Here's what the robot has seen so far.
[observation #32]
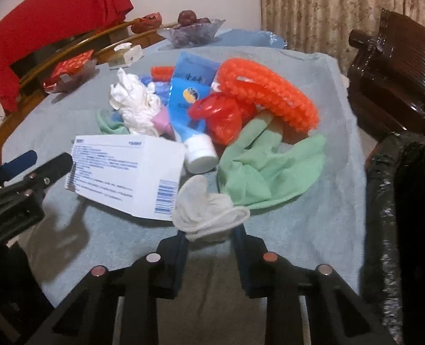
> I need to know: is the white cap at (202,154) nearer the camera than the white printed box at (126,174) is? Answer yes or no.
no
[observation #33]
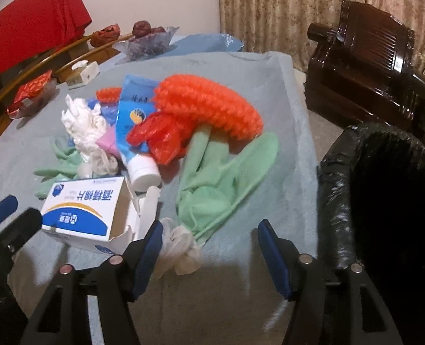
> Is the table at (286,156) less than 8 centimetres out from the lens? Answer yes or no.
no
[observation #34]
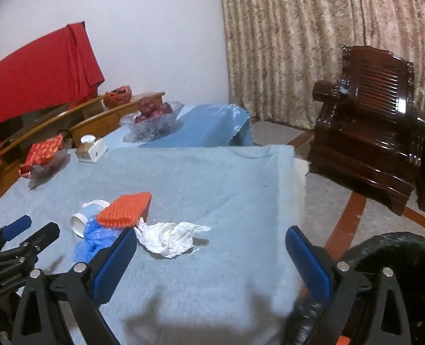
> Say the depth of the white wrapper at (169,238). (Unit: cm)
It's 22.8 centimetres away.
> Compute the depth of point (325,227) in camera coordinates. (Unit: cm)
The camera is 79.7 centimetres from point (325,227).
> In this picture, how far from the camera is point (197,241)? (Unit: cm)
Estimated at 25.7 centimetres.
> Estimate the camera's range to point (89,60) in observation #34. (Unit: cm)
It's about 95.7 centimetres away.
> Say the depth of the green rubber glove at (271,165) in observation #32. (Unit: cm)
About 14.7 centimetres.
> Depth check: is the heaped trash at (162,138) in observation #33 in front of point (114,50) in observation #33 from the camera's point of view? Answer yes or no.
yes
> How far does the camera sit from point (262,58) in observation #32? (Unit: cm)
34.4 centimetres or so.
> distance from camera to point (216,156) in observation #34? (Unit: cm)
Approximately 43.1 centimetres.
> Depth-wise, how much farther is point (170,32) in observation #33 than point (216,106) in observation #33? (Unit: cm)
Close to 36.2 centimetres.
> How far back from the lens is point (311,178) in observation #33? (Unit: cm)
The depth is 14.0 centimetres.
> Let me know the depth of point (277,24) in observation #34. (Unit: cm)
Approximately 148.6 centimetres.
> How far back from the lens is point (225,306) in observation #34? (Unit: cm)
I'd estimate 16.8 centimetres.
